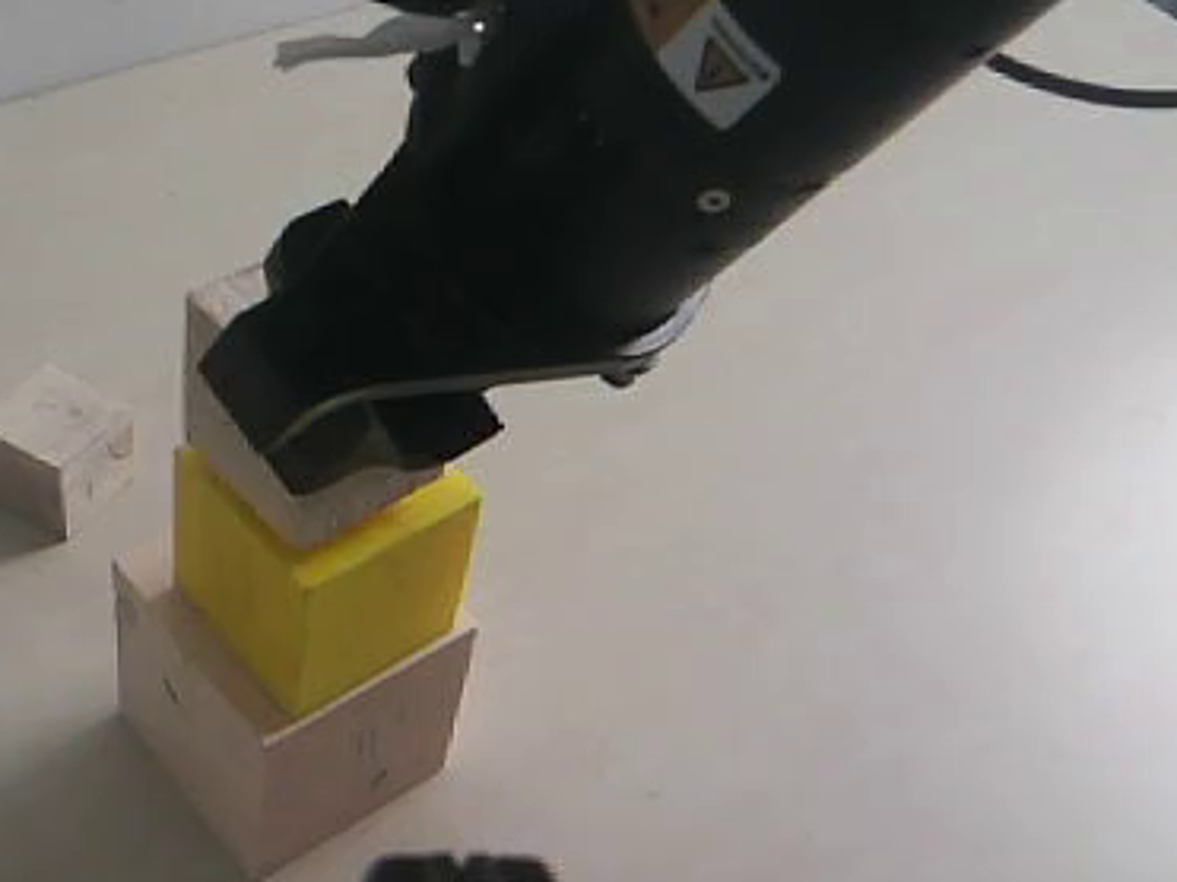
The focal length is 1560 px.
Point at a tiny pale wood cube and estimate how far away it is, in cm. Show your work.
Pixel: (55, 445)
Edge pixels: (0, 509), (101, 395)
Span in the image = sqrt((101 - 0)^2 + (509 - 395)^2) = 152 px
Actual span ≈ 5.6 cm
Depth = focal length * actual span / span in the image = 1560 * 5.6 / 152 = 57.5 cm
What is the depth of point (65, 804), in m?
0.499
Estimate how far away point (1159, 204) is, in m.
0.806
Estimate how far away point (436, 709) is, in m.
0.486
